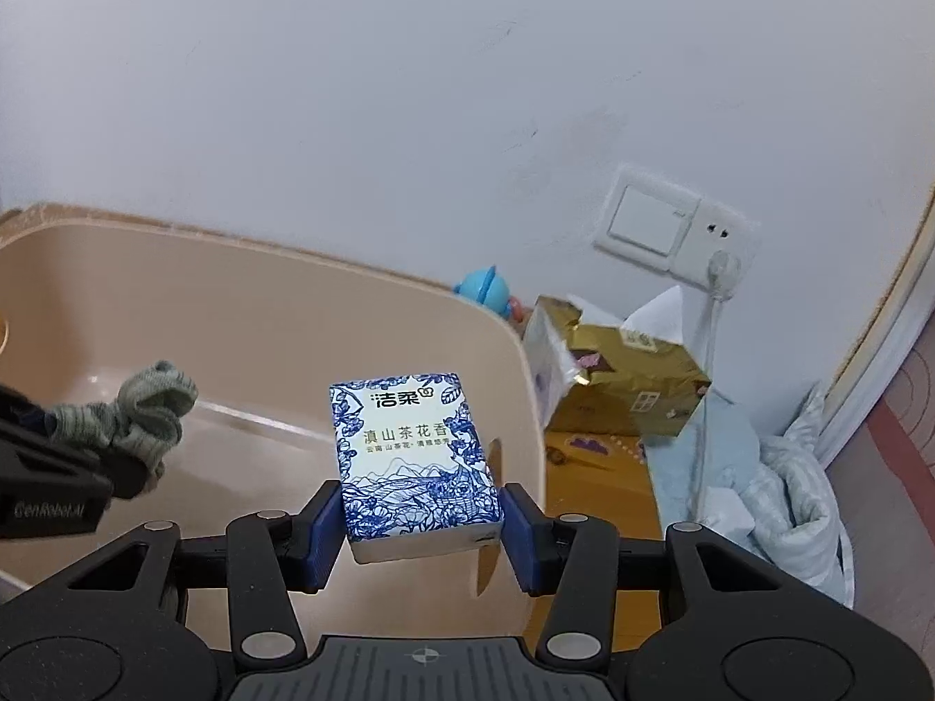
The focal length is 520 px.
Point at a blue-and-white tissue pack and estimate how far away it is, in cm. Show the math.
Location: (419, 493)
Edges: (340, 474), (483, 457)
Apparent span = √((483 - 340)² + (474 - 457)²) = 144 px
Real span ≈ 4.0 cm
Distance = focal length × real span / apparent span = 520 × 4.0 / 144 = 14.4 cm
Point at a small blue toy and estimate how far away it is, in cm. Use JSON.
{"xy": [484, 287], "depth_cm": 41.5}
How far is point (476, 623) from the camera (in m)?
0.169
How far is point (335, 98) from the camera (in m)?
0.429
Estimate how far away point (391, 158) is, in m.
0.459
